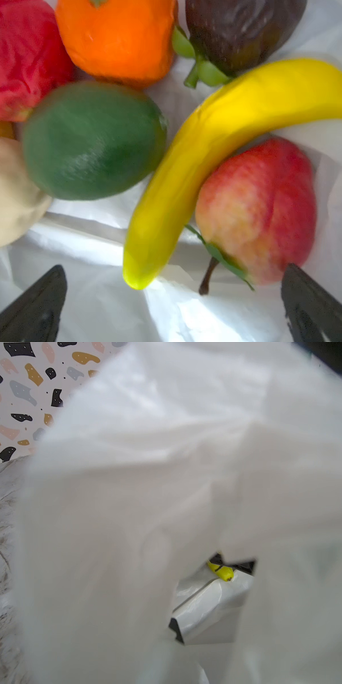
vertical error from the tool axis to the banana located at (239, 133), wrist view - Up: 4.0 cm.
the banana located at (239, 133) approach-axis distance ahead of gripper - 5.2 cm.
